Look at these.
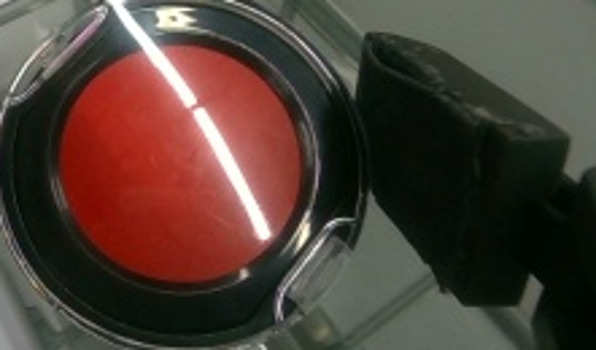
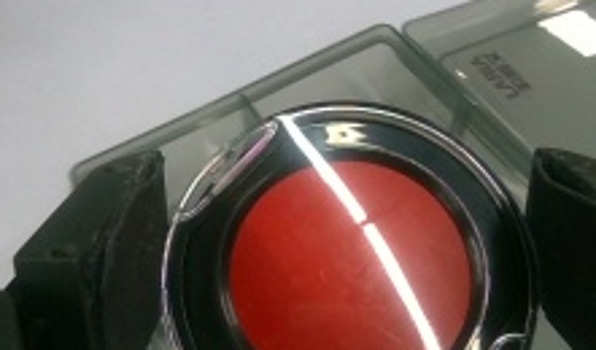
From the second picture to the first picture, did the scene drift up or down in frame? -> Up
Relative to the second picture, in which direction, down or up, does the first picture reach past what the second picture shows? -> Down
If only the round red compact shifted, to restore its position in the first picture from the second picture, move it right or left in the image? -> Left
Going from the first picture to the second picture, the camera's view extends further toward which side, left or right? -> Left
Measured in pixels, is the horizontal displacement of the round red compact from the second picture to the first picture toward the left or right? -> Left
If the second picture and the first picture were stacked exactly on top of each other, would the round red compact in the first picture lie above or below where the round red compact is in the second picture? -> Above
